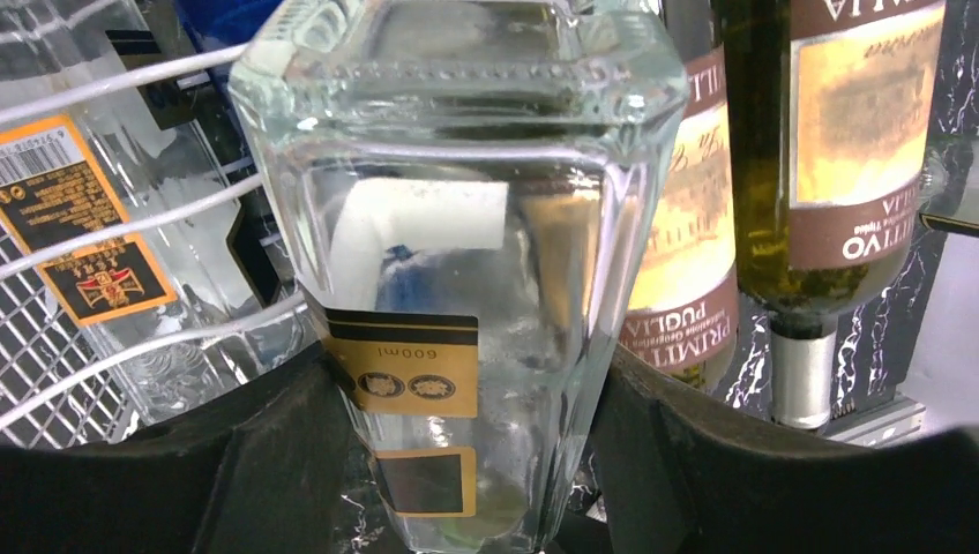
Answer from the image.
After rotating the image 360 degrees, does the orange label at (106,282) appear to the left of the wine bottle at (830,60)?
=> yes
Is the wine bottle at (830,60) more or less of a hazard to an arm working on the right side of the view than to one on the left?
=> more
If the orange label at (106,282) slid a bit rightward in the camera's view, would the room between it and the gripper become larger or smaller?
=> smaller
